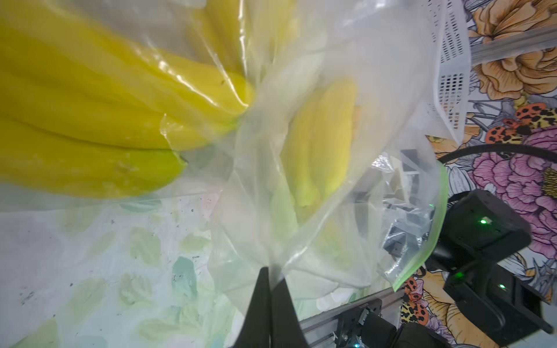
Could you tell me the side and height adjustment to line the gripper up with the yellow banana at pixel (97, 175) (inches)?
4.5 in to the left; 1.0 in up.

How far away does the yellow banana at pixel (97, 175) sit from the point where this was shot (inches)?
Around 5.0 in.

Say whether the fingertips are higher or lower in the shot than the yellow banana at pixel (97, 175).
Lower.

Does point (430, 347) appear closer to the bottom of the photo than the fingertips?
Yes.

